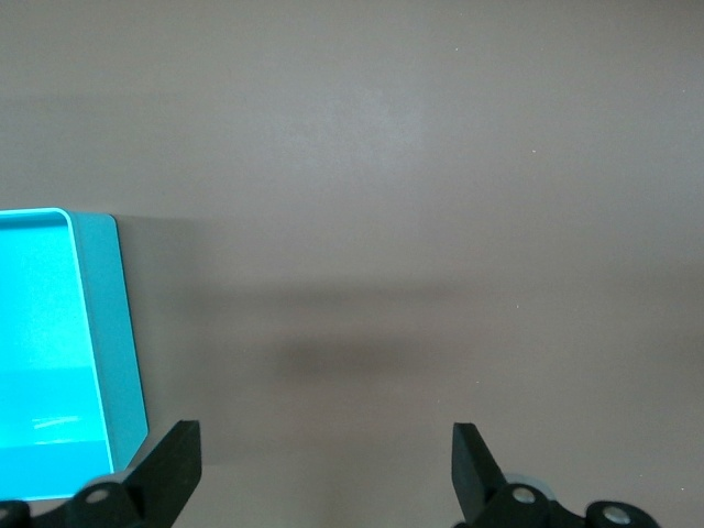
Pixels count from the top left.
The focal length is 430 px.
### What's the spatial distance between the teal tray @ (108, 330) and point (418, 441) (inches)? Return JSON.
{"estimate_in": 16.4}

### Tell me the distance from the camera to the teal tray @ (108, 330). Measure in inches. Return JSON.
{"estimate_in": 19.2}

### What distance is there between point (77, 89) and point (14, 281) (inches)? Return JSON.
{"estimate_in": 9.9}

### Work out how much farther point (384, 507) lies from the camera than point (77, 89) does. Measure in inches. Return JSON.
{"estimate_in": 3.9}

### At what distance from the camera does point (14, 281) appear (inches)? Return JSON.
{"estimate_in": 21.1}

